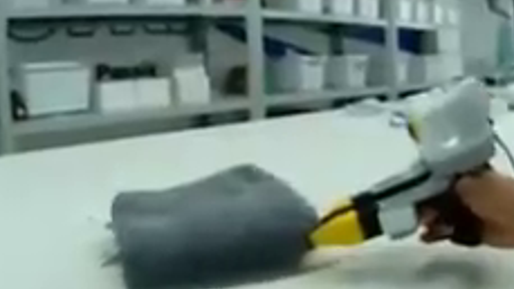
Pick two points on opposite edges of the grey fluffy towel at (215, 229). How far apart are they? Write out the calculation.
True size ≈ 18.3 cm
Edges: (120, 251), (311, 208)
Apparent size = √((311 - 120)² + (251 - 208)²) = 196 px
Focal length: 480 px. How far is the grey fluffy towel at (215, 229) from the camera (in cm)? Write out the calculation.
Depth = focal length · true size / apparent size = 480 · 18.3 / 196 = 44.8 cm
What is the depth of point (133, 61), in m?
3.105
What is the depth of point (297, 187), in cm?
72.2
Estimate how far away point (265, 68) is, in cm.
351.4
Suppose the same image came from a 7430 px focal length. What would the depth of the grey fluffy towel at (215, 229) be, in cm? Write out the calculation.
Depth = focal length · true size / apparent size = 7430 · 18.3 / 196 = 693.7 cm
